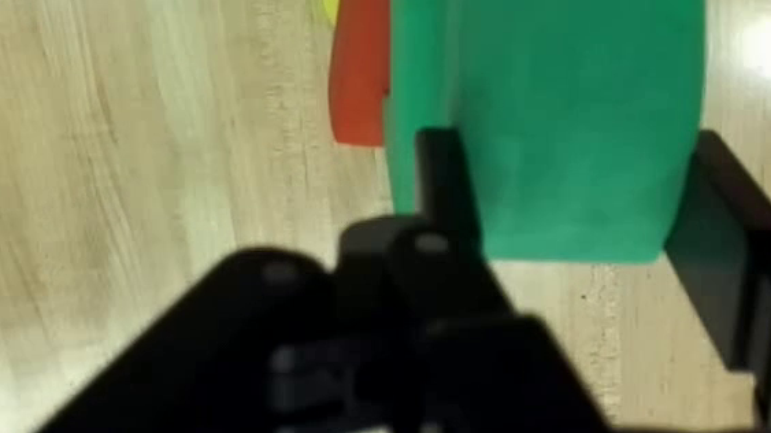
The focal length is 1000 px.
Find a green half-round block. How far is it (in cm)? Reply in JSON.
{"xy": [578, 6], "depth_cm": 15.8}
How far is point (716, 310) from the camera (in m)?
0.150
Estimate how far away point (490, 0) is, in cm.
15.8
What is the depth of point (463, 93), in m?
0.159
